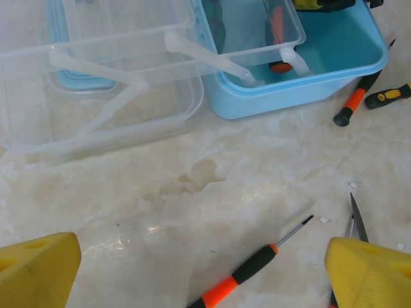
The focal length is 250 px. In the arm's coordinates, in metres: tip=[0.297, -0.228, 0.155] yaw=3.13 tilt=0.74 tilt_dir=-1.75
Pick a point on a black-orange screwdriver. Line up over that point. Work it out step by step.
Black-orange screwdriver: pixel (248, 276)
Where the gripper would land: (179, 236)
Offset right in the image ~ 0.059 m
Offset up in the image ~ -0.033 m
Image right, in the arm's axes = (cos(yaw), sin(yaw)) = (cos(3.13), sin(3.13)) = (-1.000, 0.012)
Image up, in the arm's axes = (-sin(yaw), cos(yaw)) = (-0.012, -1.000)
Move = offset right * image right + offset up * image up = 0.059 * (-1.000, 0.012) + (-0.033) * (-0.012, -1.000) = (-0.059, 0.034) m
New position = tip + move = (0.297, -0.228) + (-0.059, 0.034) = (0.238, -0.194) m
Length of the move = sqrt((-0.059)**2 + 0.034**2) = 0.068 m
Already lined up (within 0.02 m)? 0.068 >= 0.02, so no
